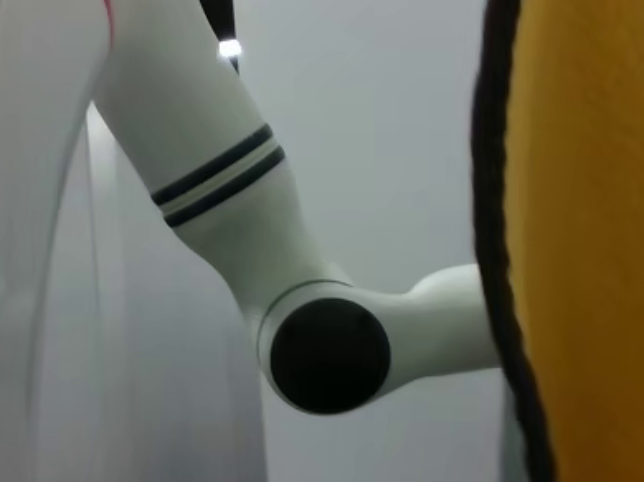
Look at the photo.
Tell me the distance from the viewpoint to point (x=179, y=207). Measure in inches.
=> 20.4 inches, roughly.
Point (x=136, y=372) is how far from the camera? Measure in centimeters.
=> Estimated at 286.9 centimeters.
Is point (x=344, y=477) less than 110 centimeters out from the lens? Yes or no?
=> yes
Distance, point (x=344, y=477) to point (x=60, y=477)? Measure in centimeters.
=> It's about 177.2 centimeters.
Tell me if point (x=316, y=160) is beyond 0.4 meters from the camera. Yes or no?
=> yes
